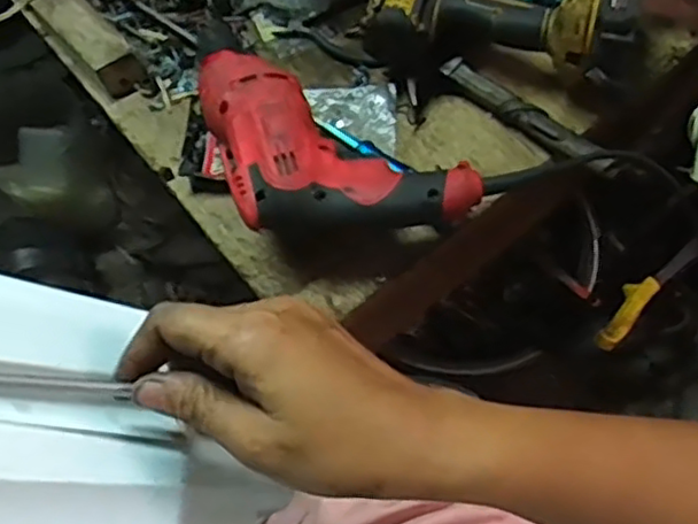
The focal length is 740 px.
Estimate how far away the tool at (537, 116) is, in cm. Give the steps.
Edges: (444, 66), (616, 176)
Actual span across the view ~ 17.1 cm
Span in pixels = sqrt((616 - 444)**2 + (176 - 66)**2) = 204 px
Depth = focal length * actual span / span in pixels = 740 * 17.1 / 204 = 62.0 cm
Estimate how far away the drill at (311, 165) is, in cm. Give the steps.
Edges: (199, 34), (482, 198)
Actual span across the view ~ 25.5 cm
Span in pixels = sqrt((482 - 199)**2 + (198 - 34)**2) = 327 px
Depth = focal length * actual span / span in pixels = 740 * 25.5 / 327 = 57.7 cm
